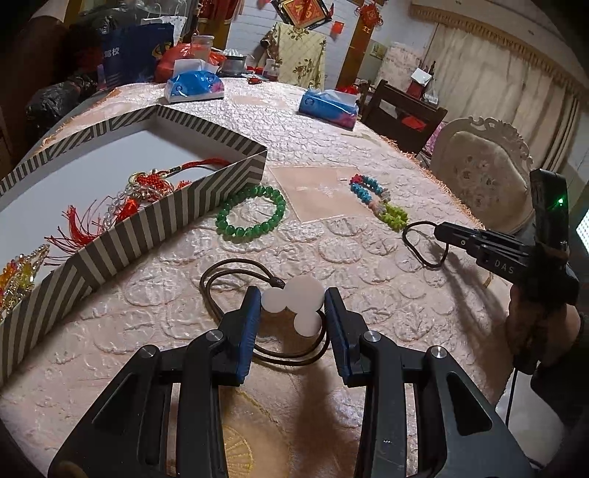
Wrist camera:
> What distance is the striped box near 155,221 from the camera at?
Somewhere near 12.6 cm.
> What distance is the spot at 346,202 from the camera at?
Somewhere near 23.5 cm.
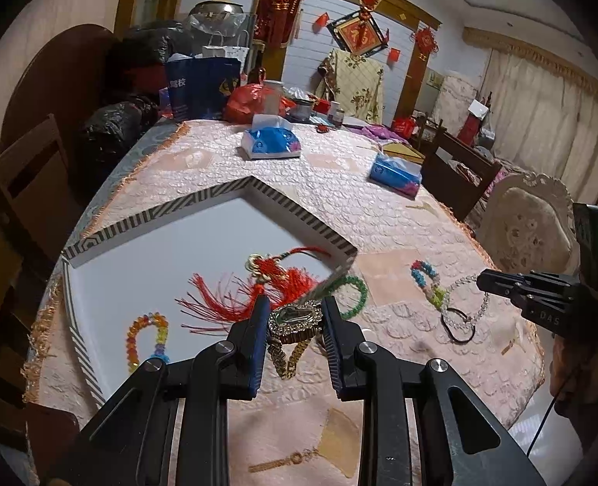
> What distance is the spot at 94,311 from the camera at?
Somewhere near 18.8 cm.
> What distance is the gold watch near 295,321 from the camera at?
Somewhere near 11.3 cm.
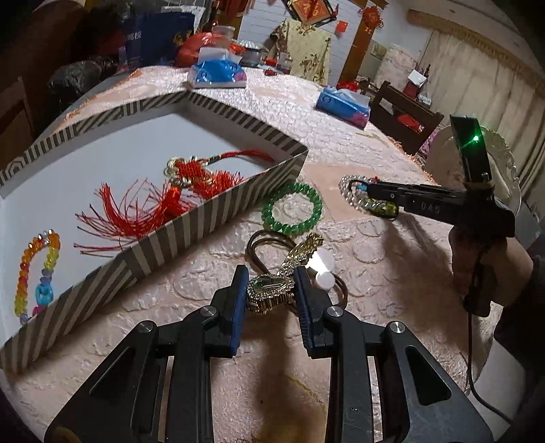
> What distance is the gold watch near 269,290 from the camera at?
Somewhere near 11.3 cm.
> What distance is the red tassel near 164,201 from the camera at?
Somewhere near 14.6 cm.
